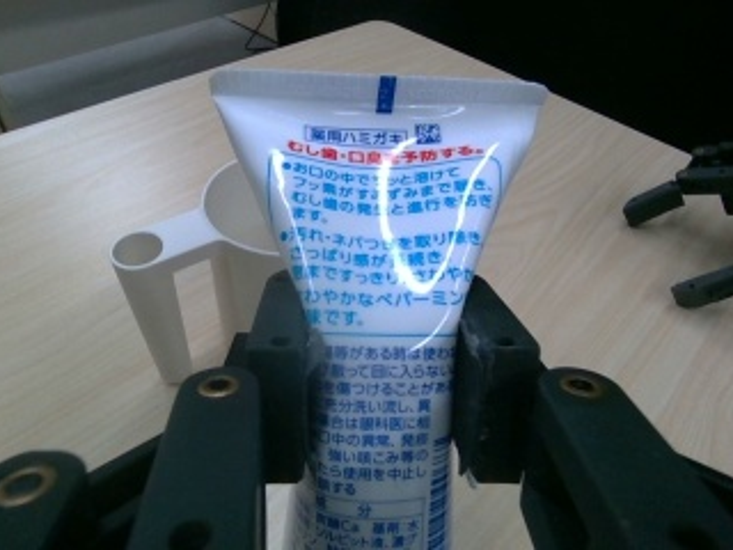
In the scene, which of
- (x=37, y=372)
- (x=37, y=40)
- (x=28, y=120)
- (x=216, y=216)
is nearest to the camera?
(x=216, y=216)

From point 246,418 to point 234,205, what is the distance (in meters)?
0.202

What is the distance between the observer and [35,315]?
0.914 feet

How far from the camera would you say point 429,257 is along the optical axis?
3.46 inches

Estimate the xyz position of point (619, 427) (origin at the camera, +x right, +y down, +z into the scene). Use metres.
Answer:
(0.032, 0.019, 0.065)

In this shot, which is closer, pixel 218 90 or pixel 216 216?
pixel 218 90

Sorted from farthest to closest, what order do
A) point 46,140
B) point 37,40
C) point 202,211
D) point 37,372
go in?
point 37,40 → point 46,140 → point 37,372 → point 202,211

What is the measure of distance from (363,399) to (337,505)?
0.019 m

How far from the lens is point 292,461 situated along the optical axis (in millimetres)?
79

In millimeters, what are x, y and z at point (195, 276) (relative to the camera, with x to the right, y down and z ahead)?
(-111, 1, 315)

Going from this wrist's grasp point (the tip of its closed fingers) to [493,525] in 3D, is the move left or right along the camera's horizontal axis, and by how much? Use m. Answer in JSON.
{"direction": "right", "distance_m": 0.059}

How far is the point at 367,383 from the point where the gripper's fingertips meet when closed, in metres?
0.031

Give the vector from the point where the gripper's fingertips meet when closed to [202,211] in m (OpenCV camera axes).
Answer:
(-0.072, -0.035, 0.098)

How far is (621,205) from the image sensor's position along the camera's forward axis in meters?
0.432

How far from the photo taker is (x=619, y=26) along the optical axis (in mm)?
945

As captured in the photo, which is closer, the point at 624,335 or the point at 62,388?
the point at 62,388

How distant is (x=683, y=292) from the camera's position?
1.114 feet

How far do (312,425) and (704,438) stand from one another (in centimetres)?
28.9

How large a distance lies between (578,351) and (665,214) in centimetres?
19.0

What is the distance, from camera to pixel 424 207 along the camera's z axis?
0.088m

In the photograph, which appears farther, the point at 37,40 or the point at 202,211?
the point at 37,40

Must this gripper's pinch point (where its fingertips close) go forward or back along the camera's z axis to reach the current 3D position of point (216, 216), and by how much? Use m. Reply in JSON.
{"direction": "forward", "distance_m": 0.120}

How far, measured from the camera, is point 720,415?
30.1cm

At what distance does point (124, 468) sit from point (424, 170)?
0.217ft

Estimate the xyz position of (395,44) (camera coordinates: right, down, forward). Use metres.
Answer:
(0.033, -0.278, 0.604)

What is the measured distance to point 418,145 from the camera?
3.50 inches

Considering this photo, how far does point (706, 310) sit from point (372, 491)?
1.174 feet
